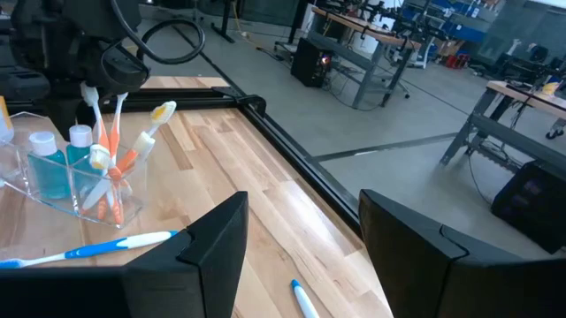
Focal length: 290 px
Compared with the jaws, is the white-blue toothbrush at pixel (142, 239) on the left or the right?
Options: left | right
left
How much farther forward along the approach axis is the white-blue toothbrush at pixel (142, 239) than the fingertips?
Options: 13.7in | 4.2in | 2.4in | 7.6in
7.6in
